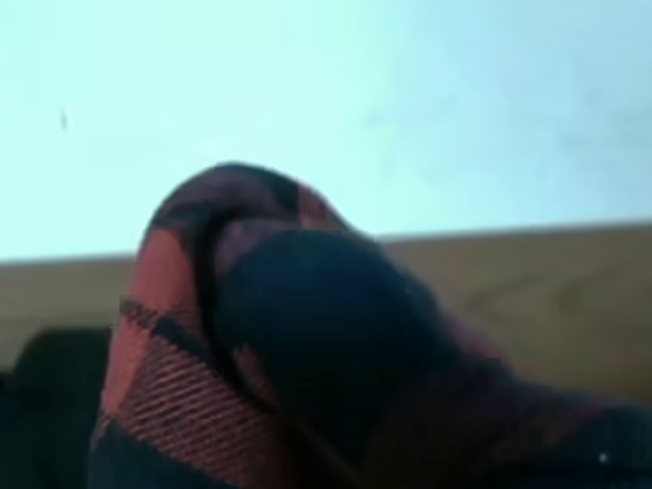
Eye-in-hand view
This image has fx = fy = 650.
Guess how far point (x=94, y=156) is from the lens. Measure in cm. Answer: 65.9 cm or so.
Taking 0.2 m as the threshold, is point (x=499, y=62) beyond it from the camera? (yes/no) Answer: yes
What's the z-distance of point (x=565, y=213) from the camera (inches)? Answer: Point (x=565, y=213) sits about 27.4 in away.
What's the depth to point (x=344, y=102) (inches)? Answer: Somewhere near 24.1 in.
